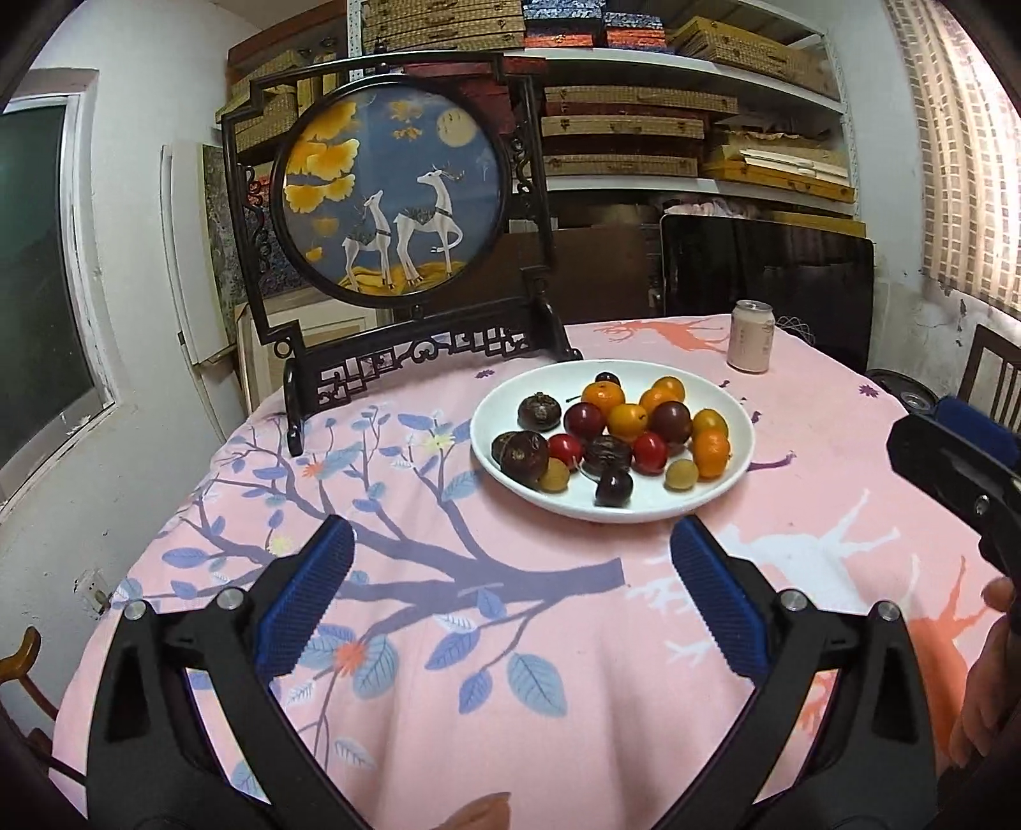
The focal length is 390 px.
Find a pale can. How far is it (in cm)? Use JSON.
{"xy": [753, 321], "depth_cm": 43.7}
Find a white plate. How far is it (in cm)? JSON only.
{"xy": [494, 416], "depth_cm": 37.9}
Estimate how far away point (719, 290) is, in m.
1.131
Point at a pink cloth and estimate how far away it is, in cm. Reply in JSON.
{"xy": [533, 655], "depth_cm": 18.6}
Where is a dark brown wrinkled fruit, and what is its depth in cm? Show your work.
Location: (526, 453)
Edge pixels: (504, 449), (547, 464)
Span in the image = √((547 − 504)² + (464 − 449)²) = 46 px
Actual span ≈ 3.4 cm
Distance = focal length × actual span ÷ span in the image = 390 × 3.4 ÷ 46 = 28.8 cm
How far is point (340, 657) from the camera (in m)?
0.185
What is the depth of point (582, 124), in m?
0.973
